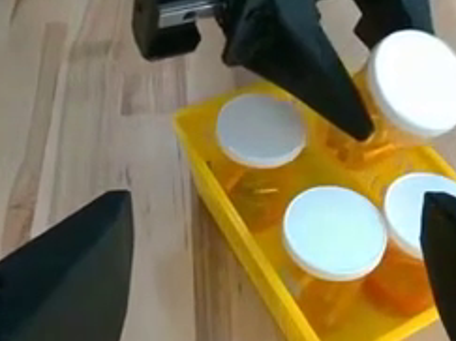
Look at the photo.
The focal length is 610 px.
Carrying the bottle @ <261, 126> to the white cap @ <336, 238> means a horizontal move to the right in the frame.
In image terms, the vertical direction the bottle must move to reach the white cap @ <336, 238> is down.
